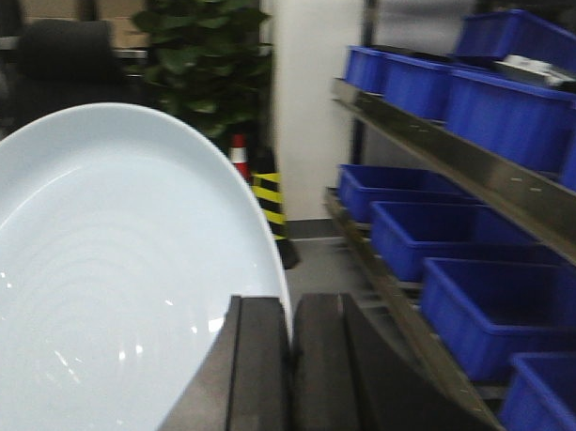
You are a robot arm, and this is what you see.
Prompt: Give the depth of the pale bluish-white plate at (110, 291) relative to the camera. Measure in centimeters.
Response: 20.6 centimeters

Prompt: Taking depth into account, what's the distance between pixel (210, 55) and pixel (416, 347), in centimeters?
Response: 152.2 centimeters

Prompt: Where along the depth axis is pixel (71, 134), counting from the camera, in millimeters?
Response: 223 millimeters

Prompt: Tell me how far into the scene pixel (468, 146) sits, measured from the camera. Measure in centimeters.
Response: 108.4 centimeters

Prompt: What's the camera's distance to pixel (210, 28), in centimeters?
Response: 202.9 centimeters

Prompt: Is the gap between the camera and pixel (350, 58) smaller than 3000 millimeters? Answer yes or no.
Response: yes

